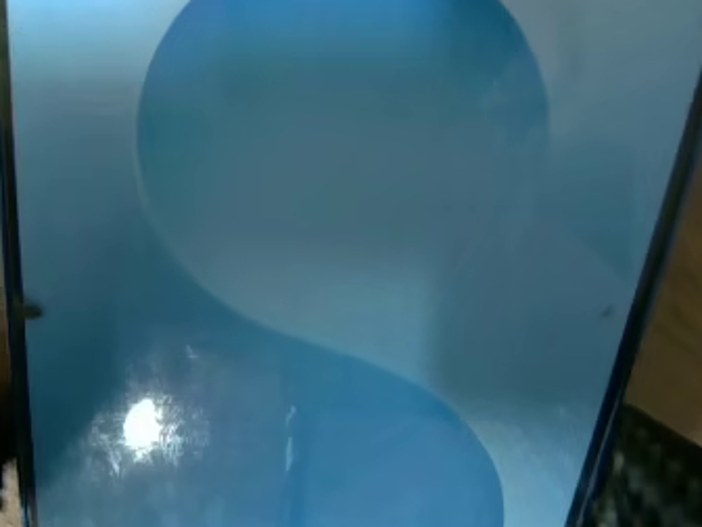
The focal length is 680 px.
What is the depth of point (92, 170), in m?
0.082
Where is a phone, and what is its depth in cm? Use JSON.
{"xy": [360, 26], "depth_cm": 7.5}
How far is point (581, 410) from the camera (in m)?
0.091
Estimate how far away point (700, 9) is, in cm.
7.5
